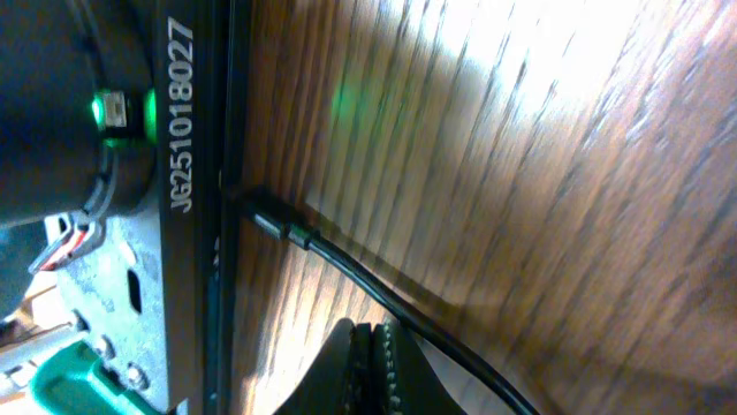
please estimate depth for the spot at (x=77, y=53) 7.1 centimetres
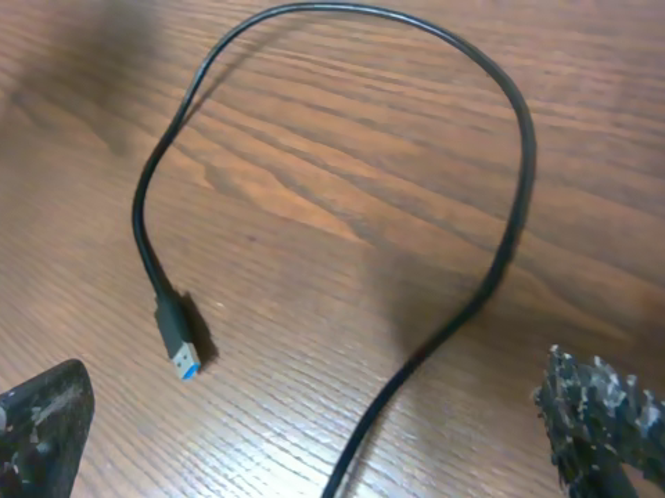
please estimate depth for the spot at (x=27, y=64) 33.4 centimetres
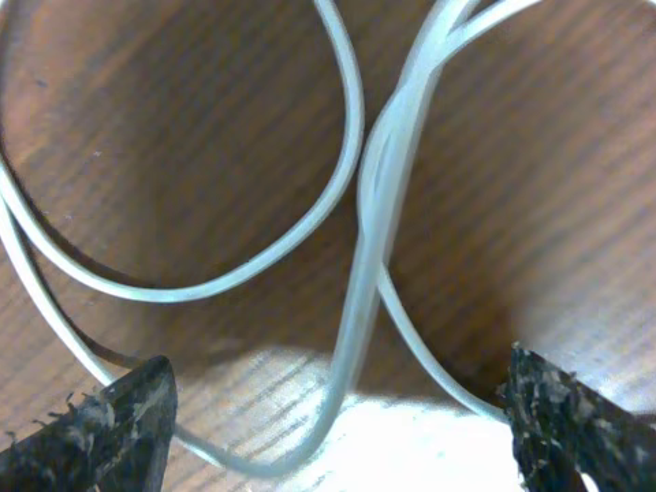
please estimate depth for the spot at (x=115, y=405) 7.3 centimetres
